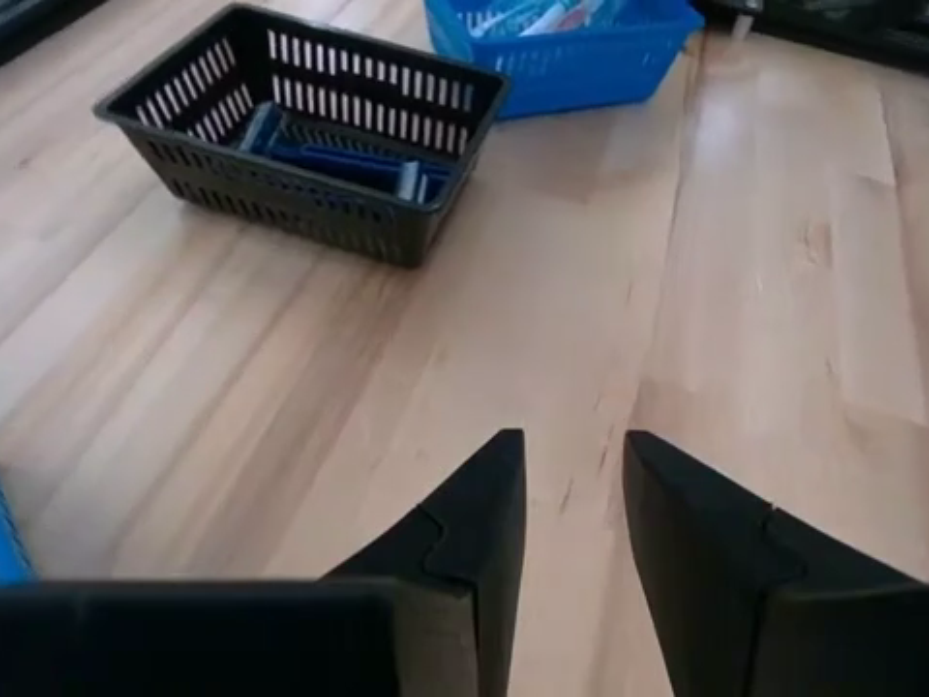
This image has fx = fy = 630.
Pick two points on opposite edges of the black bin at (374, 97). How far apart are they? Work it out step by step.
True size ≈ 15.4 cm
Edge pixels: (135, 76), (467, 175)
Size in the image = √((467 − 135)² + (175 − 76)²) = 346 px
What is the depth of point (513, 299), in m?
0.297
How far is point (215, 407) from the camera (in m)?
0.243
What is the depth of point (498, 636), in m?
0.077
